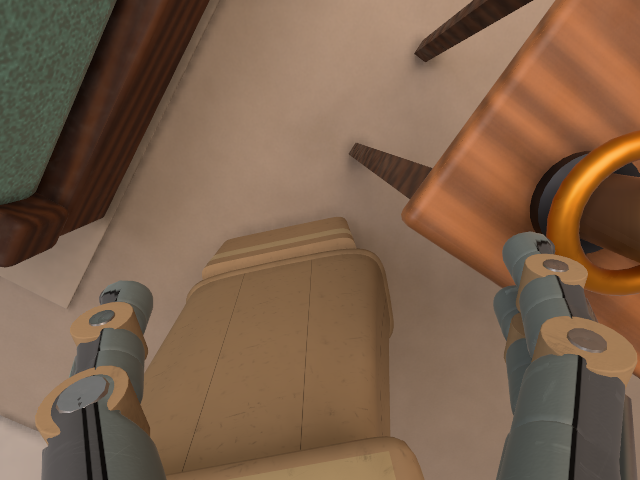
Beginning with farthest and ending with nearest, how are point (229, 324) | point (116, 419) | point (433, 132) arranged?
point (433, 132) > point (229, 324) > point (116, 419)

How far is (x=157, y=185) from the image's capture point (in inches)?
42.23

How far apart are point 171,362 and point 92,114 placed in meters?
0.59

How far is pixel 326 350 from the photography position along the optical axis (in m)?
0.56

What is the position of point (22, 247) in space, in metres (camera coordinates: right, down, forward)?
(-0.625, 0.016, 0.749)

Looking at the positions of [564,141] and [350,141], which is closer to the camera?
[564,141]

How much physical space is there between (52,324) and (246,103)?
986mm

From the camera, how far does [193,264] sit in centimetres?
115.1

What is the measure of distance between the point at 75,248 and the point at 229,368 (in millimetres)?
858

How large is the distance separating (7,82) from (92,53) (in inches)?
8.04

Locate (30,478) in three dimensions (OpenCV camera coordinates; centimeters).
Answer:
(-98.1, 80.8, 120.9)

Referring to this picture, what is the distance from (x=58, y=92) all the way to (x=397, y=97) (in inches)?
31.66

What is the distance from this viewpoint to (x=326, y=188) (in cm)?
108.6

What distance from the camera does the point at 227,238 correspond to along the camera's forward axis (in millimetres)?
1127

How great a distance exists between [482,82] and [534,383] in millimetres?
1135

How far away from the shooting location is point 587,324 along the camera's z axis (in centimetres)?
7.0

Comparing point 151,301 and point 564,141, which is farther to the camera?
point 564,141

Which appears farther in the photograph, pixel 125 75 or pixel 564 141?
pixel 125 75

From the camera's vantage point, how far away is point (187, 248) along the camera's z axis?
1134 mm

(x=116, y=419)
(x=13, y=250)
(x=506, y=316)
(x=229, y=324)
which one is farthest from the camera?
(x=13, y=250)

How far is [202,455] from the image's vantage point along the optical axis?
41.5 centimetres

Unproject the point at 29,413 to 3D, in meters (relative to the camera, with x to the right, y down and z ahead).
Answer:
(-1.068, 0.638, 1.312)

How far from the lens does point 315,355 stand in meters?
0.55
